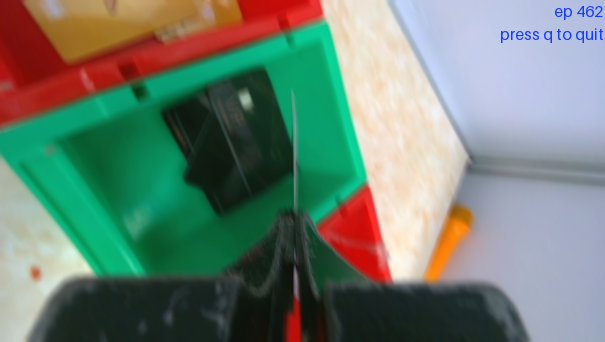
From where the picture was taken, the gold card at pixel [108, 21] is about 7 inches away.
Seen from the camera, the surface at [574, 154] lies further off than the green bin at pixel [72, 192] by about 13 inches.
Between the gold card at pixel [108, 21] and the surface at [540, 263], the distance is 23 inches.
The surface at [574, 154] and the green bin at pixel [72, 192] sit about 24 inches from each other.
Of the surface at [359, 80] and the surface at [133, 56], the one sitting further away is the surface at [359, 80].
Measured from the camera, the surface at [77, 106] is 5 inches away.
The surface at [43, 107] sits 5 inches from the camera.
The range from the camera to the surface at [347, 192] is 9 inches.
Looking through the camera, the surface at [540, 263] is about 18 inches away.
